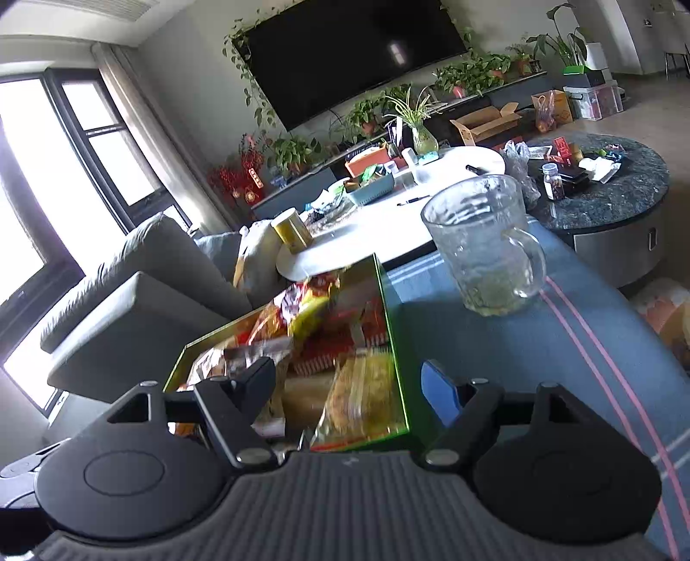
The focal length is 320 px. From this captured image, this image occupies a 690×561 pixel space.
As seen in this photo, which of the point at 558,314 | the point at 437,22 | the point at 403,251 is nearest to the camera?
the point at 558,314

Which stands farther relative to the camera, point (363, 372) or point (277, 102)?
point (277, 102)

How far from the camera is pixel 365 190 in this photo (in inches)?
37.84

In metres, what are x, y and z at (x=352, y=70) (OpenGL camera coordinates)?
(0.025, 1.621, -2.013)

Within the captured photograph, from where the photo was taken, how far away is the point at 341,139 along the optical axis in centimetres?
229.7

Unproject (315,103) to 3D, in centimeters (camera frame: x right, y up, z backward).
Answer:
(-25.3, 138.3, -214.5)

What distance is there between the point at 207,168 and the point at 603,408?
104.97 inches

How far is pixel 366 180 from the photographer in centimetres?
104.1

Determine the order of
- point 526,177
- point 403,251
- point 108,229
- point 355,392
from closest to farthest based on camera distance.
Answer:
point 355,392 < point 403,251 < point 526,177 < point 108,229

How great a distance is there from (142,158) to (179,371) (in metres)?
2.279

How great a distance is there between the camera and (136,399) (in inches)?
2.86

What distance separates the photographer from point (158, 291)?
1.675 ft

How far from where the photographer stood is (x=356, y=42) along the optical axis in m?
1.886

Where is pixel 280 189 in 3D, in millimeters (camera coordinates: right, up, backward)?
(-507, 719, -2270)

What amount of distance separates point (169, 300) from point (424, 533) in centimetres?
60.3

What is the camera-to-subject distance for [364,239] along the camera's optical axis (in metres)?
0.788

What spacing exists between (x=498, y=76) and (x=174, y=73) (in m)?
2.549

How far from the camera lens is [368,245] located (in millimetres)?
745

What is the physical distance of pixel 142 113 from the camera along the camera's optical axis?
5.690ft

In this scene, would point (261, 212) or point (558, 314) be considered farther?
point (261, 212)

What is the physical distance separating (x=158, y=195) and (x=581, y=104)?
3.244 meters

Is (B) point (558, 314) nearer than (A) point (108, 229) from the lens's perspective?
Yes

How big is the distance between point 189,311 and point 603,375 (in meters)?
0.641
